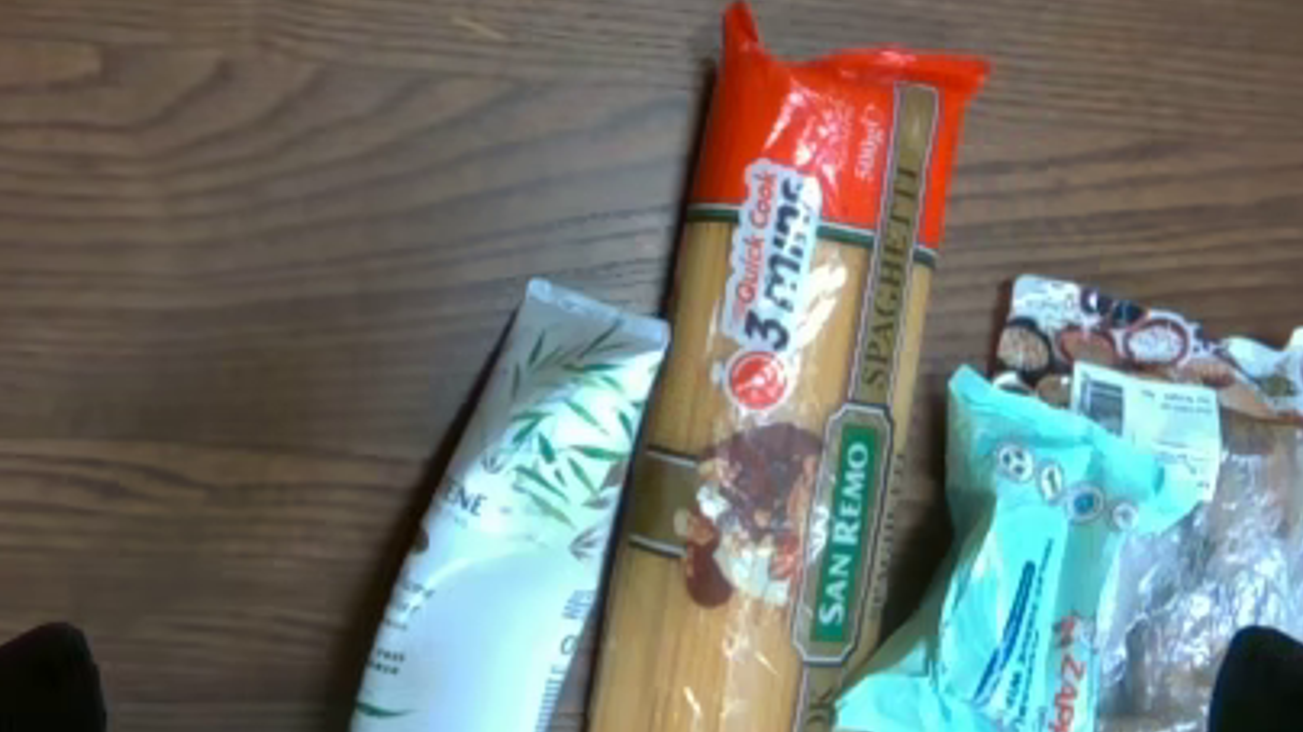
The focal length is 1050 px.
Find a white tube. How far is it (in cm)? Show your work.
Position in the image: (495, 588)
Edge pixels: (400, 572), (575, 639)
Size in pixels = √((575 − 400)² + (639 − 572)²) = 187 px
Actual size ≈ 5.5 cm
Depth = focal length × actual size ÷ size in pixels = 1050 × 5.5 ÷ 187 = 30.9 cm
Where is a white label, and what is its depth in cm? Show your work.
Position in the image: (1162, 414)
Edge pixels: (1096, 423), (1219, 448)
Size in pixels = √((1219 − 1096)² + (448 − 423)²) = 126 px
Actual size ≈ 4.2 cm
Depth = focal length × actual size ÷ size in pixels = 1050 × 4.2 ÷ 126 = 35.0 cm
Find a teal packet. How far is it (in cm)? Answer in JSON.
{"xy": [975, 688], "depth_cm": 30.9}
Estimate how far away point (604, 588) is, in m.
0.339
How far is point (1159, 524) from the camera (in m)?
0.337
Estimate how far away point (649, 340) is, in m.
0.293
